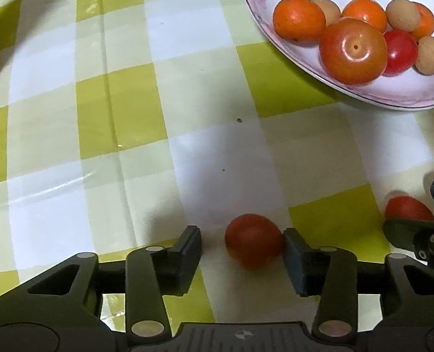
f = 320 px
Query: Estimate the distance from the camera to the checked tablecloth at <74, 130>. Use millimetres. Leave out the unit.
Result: 184
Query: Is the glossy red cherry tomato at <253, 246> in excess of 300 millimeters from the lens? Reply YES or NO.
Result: NO.
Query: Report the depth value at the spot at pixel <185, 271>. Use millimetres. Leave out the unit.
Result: 114
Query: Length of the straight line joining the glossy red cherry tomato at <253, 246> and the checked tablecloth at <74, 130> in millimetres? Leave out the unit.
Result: 128
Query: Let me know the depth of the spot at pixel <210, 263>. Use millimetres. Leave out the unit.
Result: 167
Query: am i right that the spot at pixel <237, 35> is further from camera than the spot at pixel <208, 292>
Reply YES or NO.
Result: YES.
